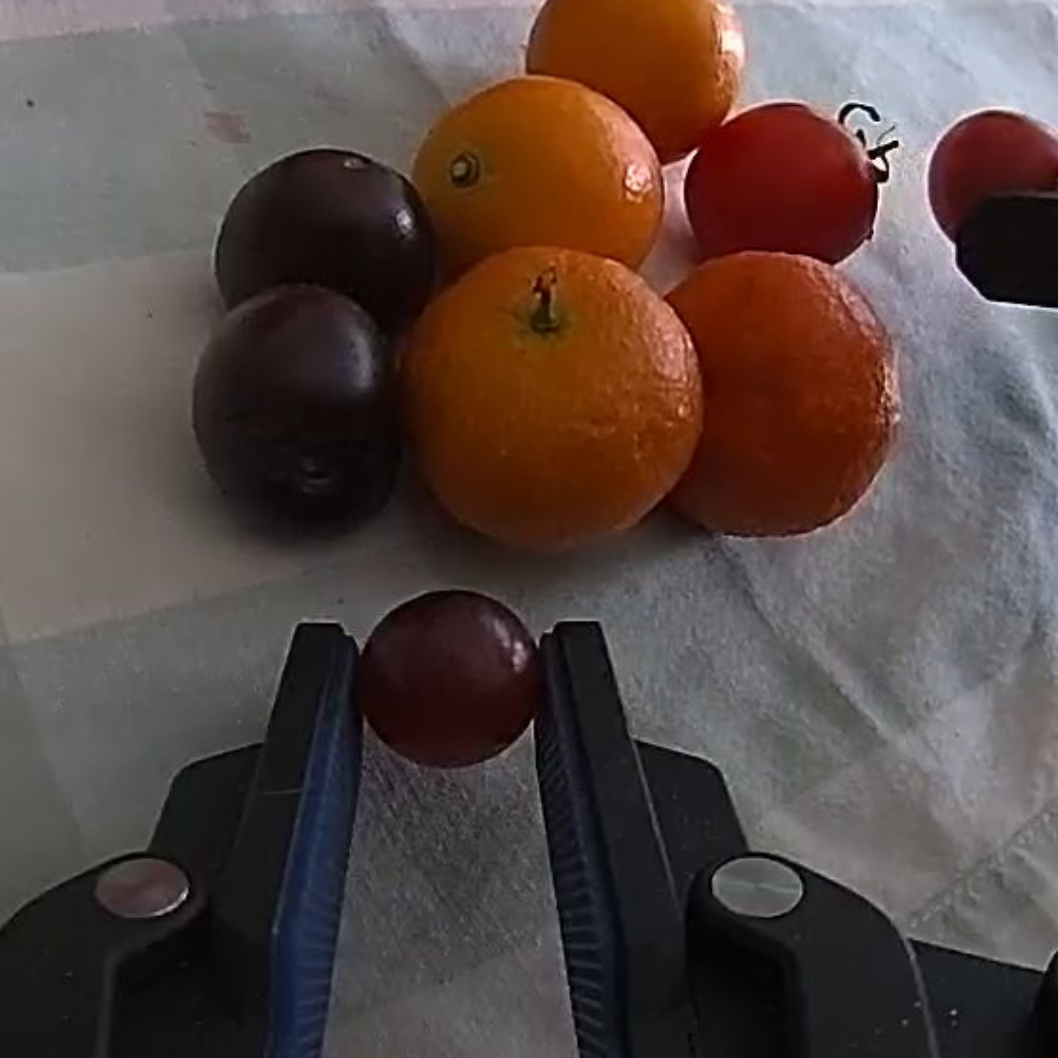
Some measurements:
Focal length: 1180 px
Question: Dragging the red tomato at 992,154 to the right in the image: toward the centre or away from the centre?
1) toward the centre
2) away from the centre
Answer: 2

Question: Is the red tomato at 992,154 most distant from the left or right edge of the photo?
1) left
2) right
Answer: 1

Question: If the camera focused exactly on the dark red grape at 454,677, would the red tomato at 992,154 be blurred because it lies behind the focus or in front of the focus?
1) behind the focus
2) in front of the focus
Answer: 1

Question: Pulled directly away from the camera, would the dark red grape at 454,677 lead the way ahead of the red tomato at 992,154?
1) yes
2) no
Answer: 2

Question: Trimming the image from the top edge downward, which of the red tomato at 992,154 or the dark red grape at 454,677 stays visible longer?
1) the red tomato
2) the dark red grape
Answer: 2

